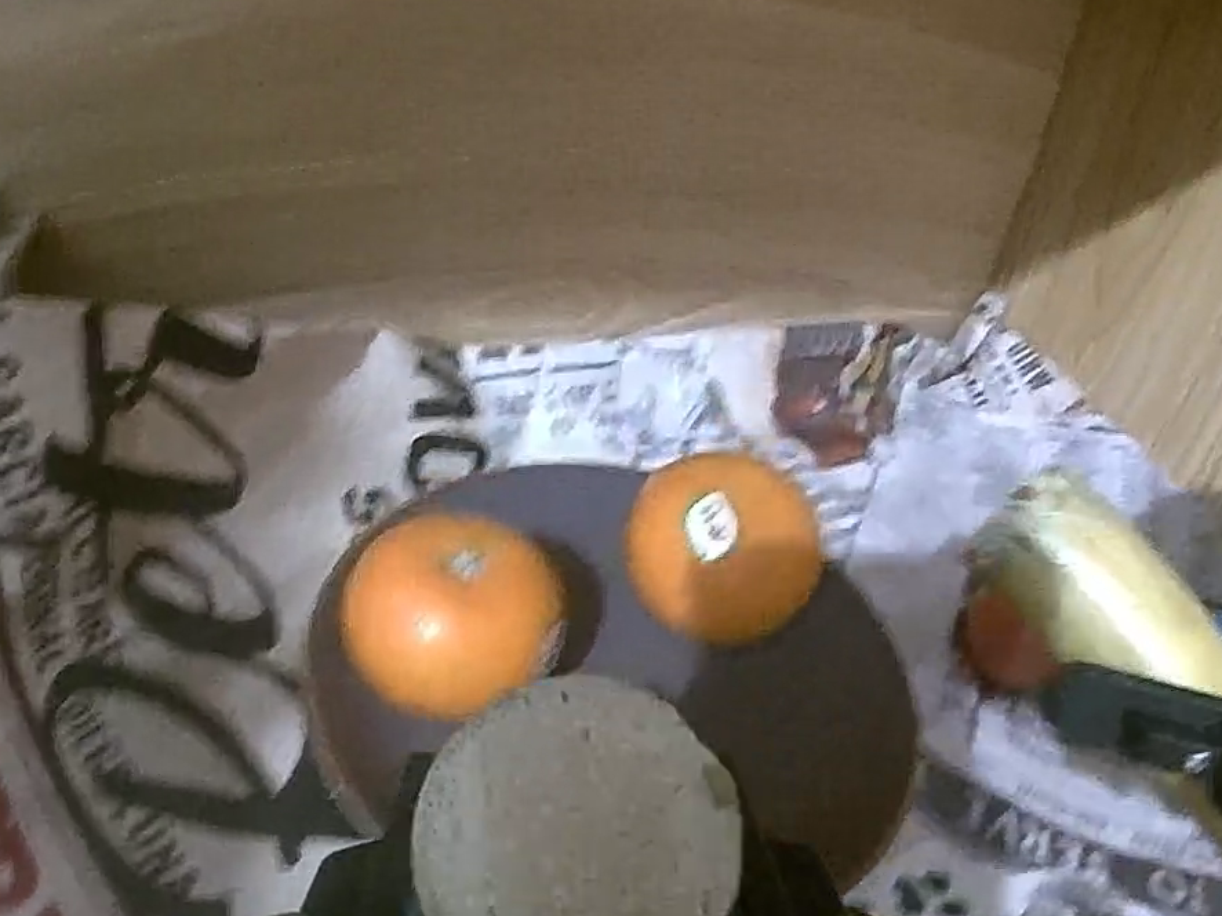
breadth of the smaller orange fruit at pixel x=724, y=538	6 centimetres
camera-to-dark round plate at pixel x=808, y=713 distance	27 centimetres
